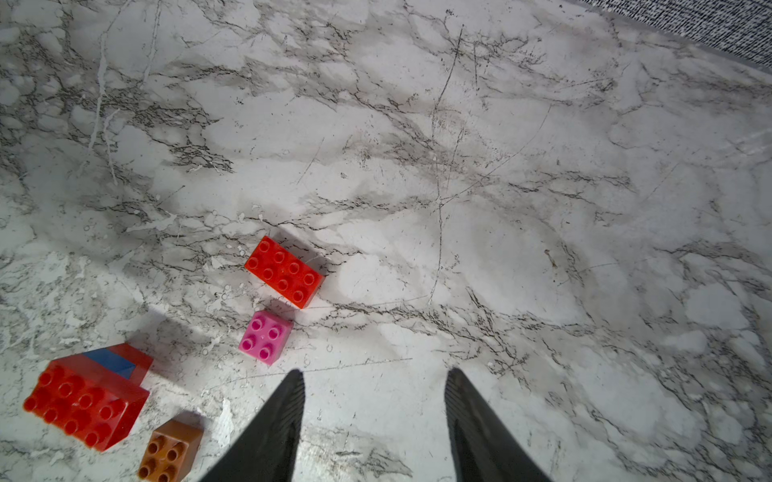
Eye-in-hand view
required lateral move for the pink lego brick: left
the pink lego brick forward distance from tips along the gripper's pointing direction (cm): 10.6
